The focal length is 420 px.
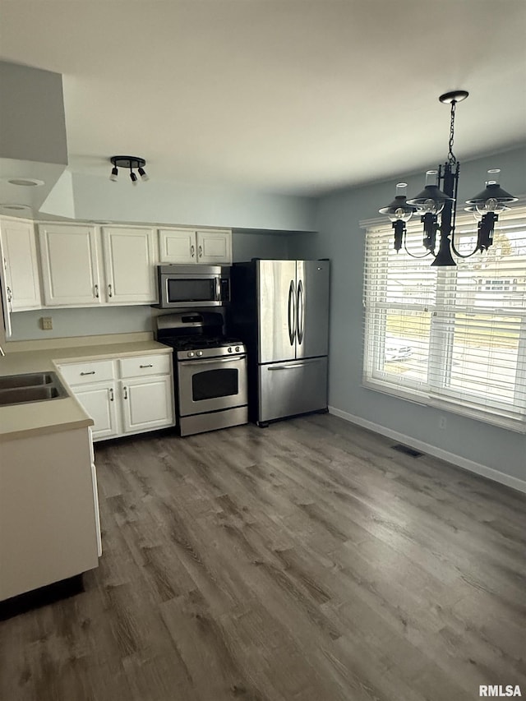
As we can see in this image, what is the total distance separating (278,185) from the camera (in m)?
3.94

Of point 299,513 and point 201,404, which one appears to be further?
point 201,404

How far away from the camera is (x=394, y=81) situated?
1850 millimetres

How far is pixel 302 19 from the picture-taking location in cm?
138

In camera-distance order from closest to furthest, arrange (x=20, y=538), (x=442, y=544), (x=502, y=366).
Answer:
1. (x=20, y=538)
2. (x=442, y=544)
3. (x=502, y=366)

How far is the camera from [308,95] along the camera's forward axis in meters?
1.98

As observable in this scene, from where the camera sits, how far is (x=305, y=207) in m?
4.64

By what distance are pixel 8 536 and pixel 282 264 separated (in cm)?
322

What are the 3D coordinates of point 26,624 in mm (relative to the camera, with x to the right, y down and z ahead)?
(-1088, 1264, 1914)

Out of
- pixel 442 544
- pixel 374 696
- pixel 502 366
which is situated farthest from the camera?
pixel 502 366

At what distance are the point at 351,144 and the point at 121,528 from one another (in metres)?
2.90

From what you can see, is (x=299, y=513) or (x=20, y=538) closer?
(x=20, y=538)

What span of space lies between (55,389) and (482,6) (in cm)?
280

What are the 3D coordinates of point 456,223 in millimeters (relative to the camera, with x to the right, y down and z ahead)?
(1537, -1012, 3303)

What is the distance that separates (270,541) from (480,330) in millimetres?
2193

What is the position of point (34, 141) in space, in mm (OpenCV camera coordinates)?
(-958, -874, 1740)

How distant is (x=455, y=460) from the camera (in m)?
3.48

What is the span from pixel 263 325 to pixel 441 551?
2573 millimetres

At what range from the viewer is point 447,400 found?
137 inches

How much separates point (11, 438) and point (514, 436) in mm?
3206

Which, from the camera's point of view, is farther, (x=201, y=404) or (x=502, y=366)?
(x=201, y=404)

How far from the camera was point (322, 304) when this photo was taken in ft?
15.1

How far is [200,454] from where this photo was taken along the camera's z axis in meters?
3.78
